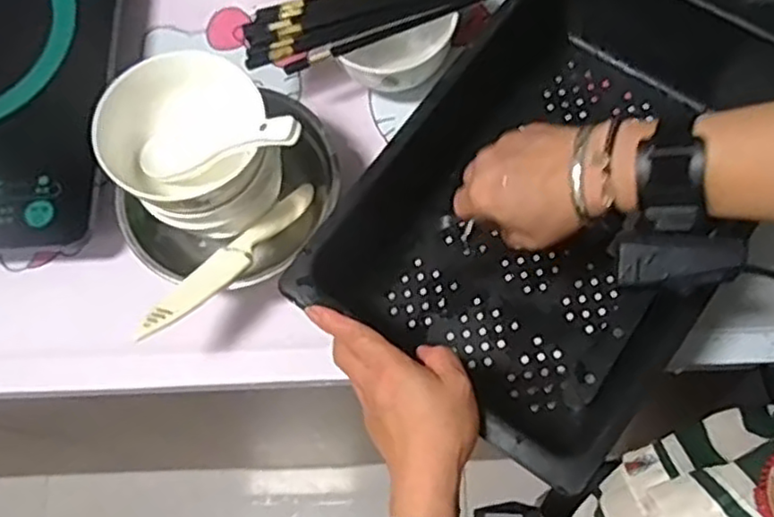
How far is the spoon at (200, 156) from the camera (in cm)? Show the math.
Opposite edges: (139, 162), (299, 137)
Real size across the line of sight ~ 11.4 cm
Size in pixels = sqrt((299 - 139)**2 + (162 - 137)**2) = 162 px
Focal length ~ 710 px
Depth = focal length * real size / size in pixels = 710 * 11.4 / 162 = 50.0 cm
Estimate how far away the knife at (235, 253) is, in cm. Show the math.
Opposite edges: (138, 341), (314, 189)
Real size across the line of sight ~ 17.5 cm
Size in pixels = sqrt((314 - 138)**2 + (341 - 189)**2) = 233 px
Depth = focal length * real size / size in pixels = 710 * 17.5 / 233 = 53.3 cm
